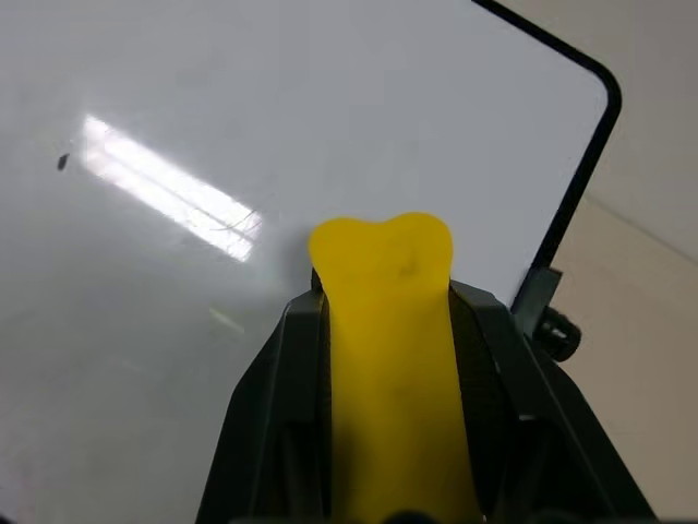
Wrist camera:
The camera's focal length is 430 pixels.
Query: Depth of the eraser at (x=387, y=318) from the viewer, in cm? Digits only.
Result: 9.1
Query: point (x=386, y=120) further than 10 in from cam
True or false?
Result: False
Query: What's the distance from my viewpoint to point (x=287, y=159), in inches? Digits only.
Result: 4.6
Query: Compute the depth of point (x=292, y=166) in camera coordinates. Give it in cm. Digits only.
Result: 11.7
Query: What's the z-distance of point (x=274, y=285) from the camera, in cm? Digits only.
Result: 11.1
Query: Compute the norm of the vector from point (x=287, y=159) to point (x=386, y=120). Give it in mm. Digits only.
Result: 31
